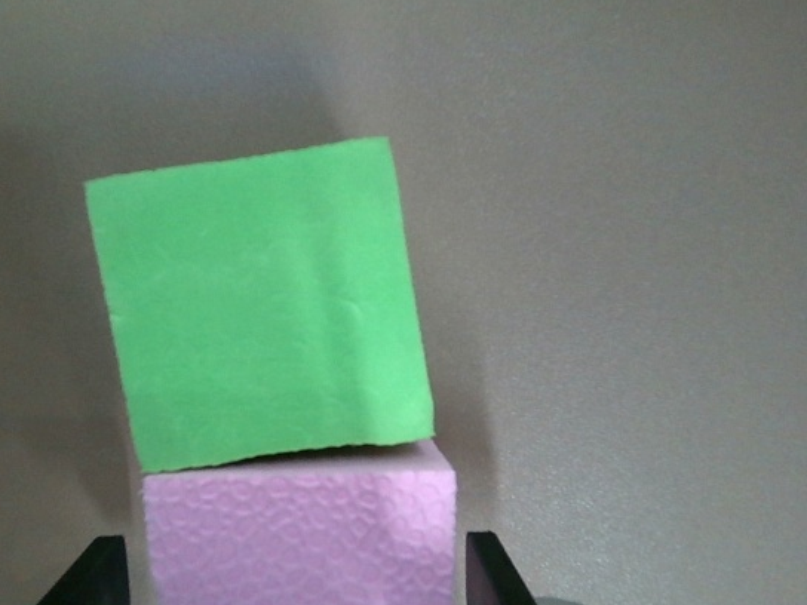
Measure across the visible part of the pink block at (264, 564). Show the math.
Real size ≈ 5.8 cm
Edges: (150, 564), (454, 564)
Size in the image = 454 - 150 = 304 px
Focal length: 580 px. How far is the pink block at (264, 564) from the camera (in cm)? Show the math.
Depth = focal length · real size / size in the image = 580 · 5.8 / 304 = 11.1 cm
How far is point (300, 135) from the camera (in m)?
0.17
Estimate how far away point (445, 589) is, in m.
0.11
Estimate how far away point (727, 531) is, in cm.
16.6
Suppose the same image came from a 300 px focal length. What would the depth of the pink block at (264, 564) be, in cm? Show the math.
Depth = focal length · real size / size in the image = 300 · 5.8 / 304 = 5.7 cm
